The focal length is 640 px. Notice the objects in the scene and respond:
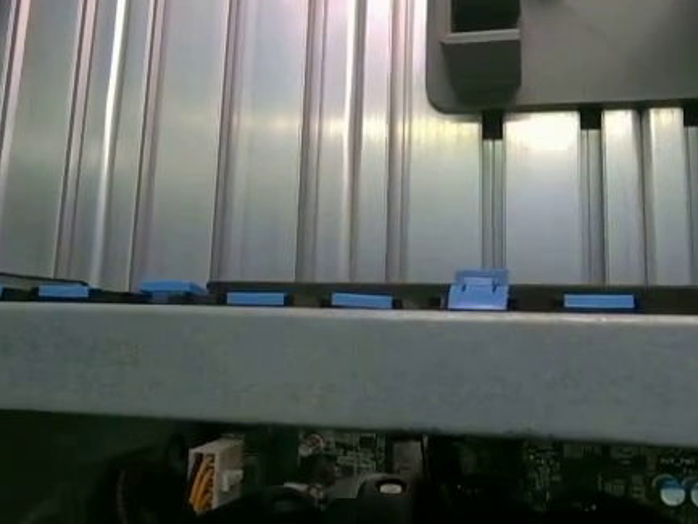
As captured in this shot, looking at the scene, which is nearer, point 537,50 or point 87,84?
point 537,50

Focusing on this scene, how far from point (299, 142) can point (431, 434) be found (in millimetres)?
212

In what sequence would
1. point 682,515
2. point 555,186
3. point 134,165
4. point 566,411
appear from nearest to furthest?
point 566,411 → point 682,515 → point 555,186 → point 134,165

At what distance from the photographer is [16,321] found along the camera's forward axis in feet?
0.35

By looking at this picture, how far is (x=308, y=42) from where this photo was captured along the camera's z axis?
0.29 metres

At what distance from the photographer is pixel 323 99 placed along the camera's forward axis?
282 millimetres

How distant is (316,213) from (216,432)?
0.322 ft

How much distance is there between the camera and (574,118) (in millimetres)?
253

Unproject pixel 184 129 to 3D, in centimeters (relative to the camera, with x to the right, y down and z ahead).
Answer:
(-7.6, -6.2, 29.8)

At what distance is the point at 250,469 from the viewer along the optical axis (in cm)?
24.8

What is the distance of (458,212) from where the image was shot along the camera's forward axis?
10.28 inches

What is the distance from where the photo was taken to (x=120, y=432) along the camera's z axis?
0.21 m

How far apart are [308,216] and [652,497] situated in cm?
16.9

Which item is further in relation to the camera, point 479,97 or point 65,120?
point 65,120

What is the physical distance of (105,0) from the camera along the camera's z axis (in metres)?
0.32

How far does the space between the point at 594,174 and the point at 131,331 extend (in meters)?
0.21

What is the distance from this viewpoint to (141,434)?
0.22 metres

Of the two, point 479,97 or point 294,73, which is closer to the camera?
point 479,97

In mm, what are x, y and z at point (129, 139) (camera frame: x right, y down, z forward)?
(-104, -58, 305)

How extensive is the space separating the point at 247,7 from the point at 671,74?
19.0cm

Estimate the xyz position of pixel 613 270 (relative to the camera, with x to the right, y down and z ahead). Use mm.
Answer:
(103, 3, 243)

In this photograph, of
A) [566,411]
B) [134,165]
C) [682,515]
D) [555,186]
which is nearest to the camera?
[566,411]

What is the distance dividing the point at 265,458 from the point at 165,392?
0.526ft
